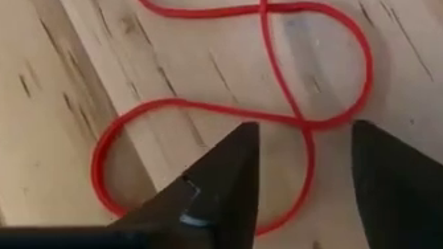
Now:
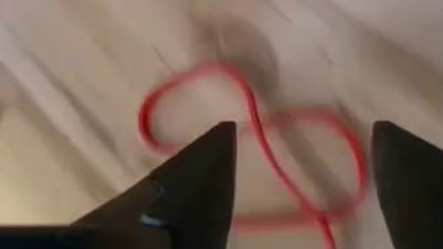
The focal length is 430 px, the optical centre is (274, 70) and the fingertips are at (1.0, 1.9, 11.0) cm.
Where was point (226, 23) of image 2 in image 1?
out of view
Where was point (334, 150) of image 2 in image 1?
[341, 57]
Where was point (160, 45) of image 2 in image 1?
out of view
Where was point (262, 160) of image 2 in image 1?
[259, 51]
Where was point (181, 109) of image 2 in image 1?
out of view
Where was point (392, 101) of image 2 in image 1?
[420, 19]
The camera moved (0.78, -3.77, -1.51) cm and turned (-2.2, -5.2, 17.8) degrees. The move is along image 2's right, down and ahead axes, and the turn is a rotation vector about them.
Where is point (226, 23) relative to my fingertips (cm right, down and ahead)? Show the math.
In image 1: out of view, so can't triangulate
Depth by eye ≈ 13.4 cm
Right of the camera = (x − centre x) × depth ÷ focal length = (226 − 274) × 13.4 ÷ 430 = -1.5 cm
Down from the camera = (y − centre y) × depth ÷ focal length = (23 − 70) × 13.4 ÷ 430 = -1.5 cm
Offset = (right, down, depth) − fingertips = (-1.5, -1.5, 13.4) − (1.0, 1.9, 11.0) = (-2.5, -3.4, 2.4) cm
Between the fingers? no
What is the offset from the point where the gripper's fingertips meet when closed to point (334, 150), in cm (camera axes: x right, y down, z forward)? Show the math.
In image 1: (341, 57)
Lens distortion: small
Without the rotation = (341, 57) rotated by (2.2, 5.2, -17.8) degrees = (371, 14)
Shift in y = 14 − 150 = -136 px
Pixels from centre = 14 − 70 = -56 px
Depth = (focal length × move down − pixels from centre × move ahead) ÷ shift = (430 × (-3.77) − (-56) × (-1.51)) ÷ (-136) = (-1621.1 − 84.56) ÷ (-136) = -1705.66 ÷ (-136) = 12.5 cm
Right of the camera = (x − centre x) × depth ÷ focal length = (334 − 274) × 12.5 ÷ 430 = 1.7 cm
Down from the camera = (y − centre y) × depth ÷ focal length = (150 − 70) × 12.5 ÷ 430 = 2.3 cm
Offset = (right, down, depth) − fingertips = (1.7, 2.3, 12.5) − (1.0, 1.9, 11.0) = (0.7, 0.4, 1.5) cm
Between the fingers? maybe
